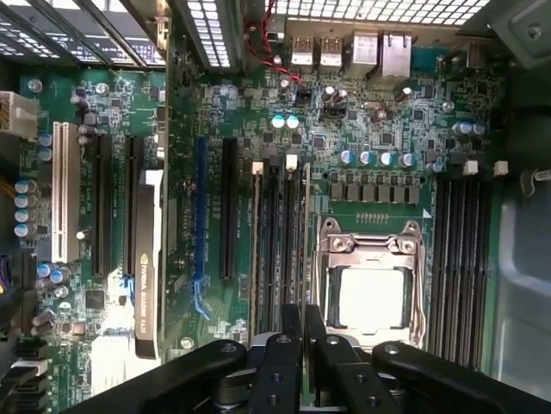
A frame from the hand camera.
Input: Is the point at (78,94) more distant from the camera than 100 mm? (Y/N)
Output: Y
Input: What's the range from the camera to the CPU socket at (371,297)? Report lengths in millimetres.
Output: roughly 224 mm
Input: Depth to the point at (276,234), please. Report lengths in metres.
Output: roughly 0.222 m
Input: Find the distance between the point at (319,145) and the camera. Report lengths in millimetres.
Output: roughly 224 mm
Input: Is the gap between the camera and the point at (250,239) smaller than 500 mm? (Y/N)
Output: Y
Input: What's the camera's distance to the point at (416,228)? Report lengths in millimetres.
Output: roughly 229 mm
